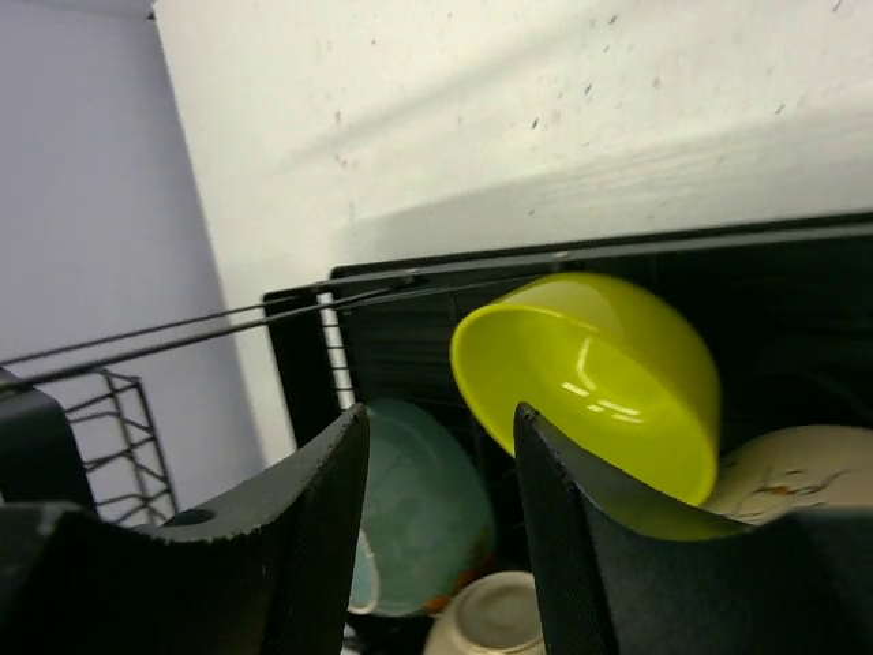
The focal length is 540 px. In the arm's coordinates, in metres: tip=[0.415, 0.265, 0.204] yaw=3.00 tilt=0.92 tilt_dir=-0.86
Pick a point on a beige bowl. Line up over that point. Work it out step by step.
Beige bowl: at (789, 470)
Where the gripper would land: (676, 299)
Error right in the image ≈ 0.067 m
Error up in the image ≈ -0.041 m
Image right, in the arm's axes = (cos(yaw), sin(yaw)) = (cos(3.00), sin(3.00)) = (-0.990, 0.141)
Image up, in the arm's axes = (-sin(yaw), cos(yaw)) = (-0.141, -0.990)
Move = error right × image right + error up × image up = 0.067 × (-0.990, 0.141) + (-0.041) × (-0.141, -0.990) = (-0.061, 0.050) m
Goal = tip + move = (0.415, 0.265) + (-0.061, 0.050) = (0.354, 0.315) m
Length of the move = √((-0.061)² + 0.050²) = 0.079 m
Lined up before moving (within 0.02 m)? 0.079 ≥ 0.02, so no
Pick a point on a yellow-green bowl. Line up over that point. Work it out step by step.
Yellow-green bowl: at (559, 367)
Where the gripper would land: (676, 299)
Error right in the image ≈ -0.028 m
Error up in the image ≈ -0.028 m
Image right, in the arm's axes = (cos(yaw), sin(yaw)) = (cos(3.00), sin(3.00)) = (-0.990, 0.141)
Image up, in the arm's axes = (-sin(yaw), cos(yaw)) = (-0.141, -0.990)
Move = error right × image right + error up × image up = -0.028 × (-0.990, 0.141) + (-0.028) × (-0.141, -0.990) = (0.032, 0.024) m
Goal = tip + move = (0.415, 0.265) + (0.032, 0.024) = (0.447, 0.289) m
Length of the move = √(0.032² + 0.024²) = 0.040 m
Lined up before moving (within 0.02 m)? 0.040 ≥ 0.02, so no
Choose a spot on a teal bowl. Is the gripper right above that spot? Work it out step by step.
Teal bowl: at (426, 539)
Where the gripper would land: (676, 299)
Error right in the image ≈ -0.096 m
Error up in the image ≈ -0.150 m
Image right, in the arm's axes = (cos(yaw), sin(yaw)) = (cos(3.00), sin(3.00)) = (-0.990, 0.141)
Image up, in the arm's axes = (-sin(yaw), cos(yaw)) = (-0.141, -0.990)
Move = error right × image right + error up × image up = -0.096 × (-0.990, 0.141) + (-0.150) × (-0.141, -0.990) = (0.116, 0.135) m
Goal = tip + move = (0.415, 0.265) + (0.116, 0.135) = (0.531, 0.400) m
Length of the move = √(0.116² + 0.135²) = 0.178 m
Lined up (within 0.02 m)? 0.178 ≥ 0.02, so no
